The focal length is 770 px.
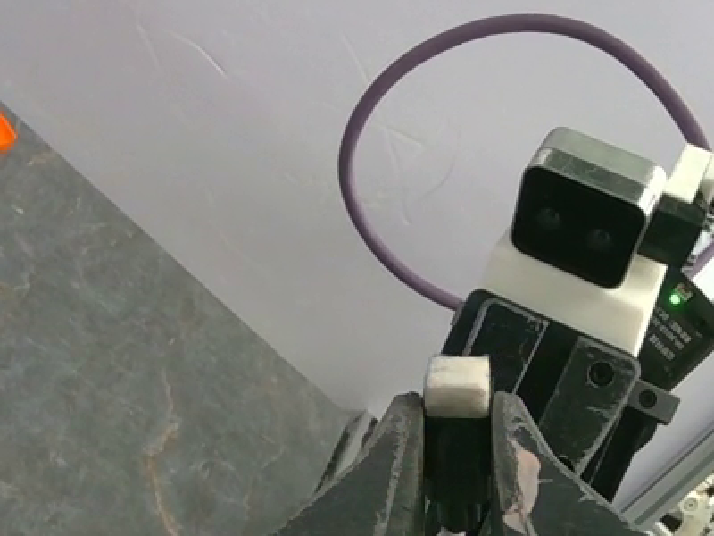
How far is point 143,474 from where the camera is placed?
0.50m

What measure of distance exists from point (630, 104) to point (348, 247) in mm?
315

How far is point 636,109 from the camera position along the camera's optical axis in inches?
28.96

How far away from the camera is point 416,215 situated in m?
0.79

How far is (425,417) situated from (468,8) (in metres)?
0.69

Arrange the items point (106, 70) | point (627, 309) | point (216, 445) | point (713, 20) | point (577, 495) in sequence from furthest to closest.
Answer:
point (106, 70), point (713, 20), point (216, 445), point (627, 309), point (577, 495)

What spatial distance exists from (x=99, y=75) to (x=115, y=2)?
0.236 feet

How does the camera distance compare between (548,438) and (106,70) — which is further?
(106,70)

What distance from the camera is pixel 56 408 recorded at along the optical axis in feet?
1.62

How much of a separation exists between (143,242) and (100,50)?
197 millimetres

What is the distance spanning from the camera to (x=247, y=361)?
72.8 cm

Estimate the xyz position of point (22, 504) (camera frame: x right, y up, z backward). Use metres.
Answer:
(-0.170, -0.122, -0.415)

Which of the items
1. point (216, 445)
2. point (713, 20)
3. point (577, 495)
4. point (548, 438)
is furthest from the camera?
point (713, 20)

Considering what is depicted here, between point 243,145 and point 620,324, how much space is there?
0.61 metres

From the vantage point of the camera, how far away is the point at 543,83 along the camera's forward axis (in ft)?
2.46

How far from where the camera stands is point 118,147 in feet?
2.71

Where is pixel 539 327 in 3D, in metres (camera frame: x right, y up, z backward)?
(0.057, -0.019, -0.236)

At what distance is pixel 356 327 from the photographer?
81.3 centimetres

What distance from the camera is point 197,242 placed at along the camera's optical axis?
82.5 centimetres

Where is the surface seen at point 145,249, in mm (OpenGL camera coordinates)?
(-195, 16, -764)

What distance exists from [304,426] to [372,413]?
0.13m

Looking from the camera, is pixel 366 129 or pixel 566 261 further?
pixel 366 129

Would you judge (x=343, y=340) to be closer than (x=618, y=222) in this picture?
No
